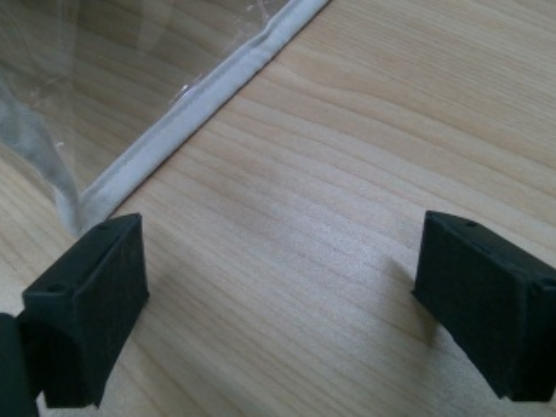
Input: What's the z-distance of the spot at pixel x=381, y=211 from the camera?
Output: 12.1cm
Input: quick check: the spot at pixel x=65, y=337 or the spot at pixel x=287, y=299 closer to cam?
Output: the spot at pixel x=65, y=337
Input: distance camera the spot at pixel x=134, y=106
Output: 13.3cm
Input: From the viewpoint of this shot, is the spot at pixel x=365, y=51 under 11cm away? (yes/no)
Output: no
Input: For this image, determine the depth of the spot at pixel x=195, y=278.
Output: 10.6cm
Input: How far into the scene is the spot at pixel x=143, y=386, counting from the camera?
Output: 9.1cm
